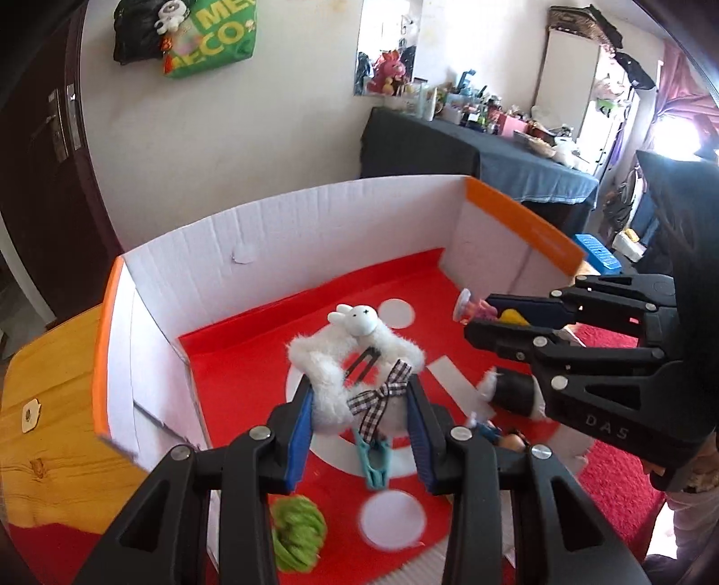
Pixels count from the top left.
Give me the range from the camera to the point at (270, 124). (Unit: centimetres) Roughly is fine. ~91 centimetres
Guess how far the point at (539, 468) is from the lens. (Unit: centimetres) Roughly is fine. ~6 centimetres
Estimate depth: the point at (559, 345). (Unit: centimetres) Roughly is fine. ~10 centimetres
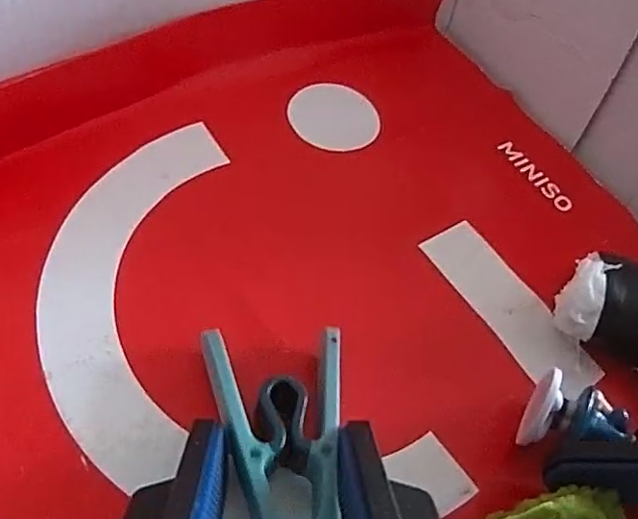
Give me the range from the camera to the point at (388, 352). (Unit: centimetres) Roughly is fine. ~15 centimetres
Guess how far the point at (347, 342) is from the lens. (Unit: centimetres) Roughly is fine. ~15 centimetres
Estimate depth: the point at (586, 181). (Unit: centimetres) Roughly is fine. ~20 centimetres
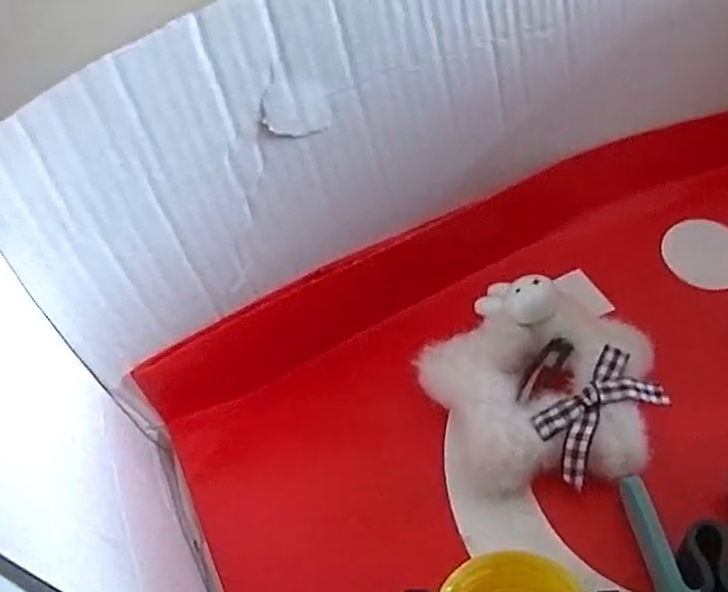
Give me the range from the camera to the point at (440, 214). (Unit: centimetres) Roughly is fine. ~18 centimetres
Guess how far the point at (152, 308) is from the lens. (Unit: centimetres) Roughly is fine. ~16 centimetres
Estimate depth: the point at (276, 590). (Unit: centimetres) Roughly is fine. ~14 centimetres
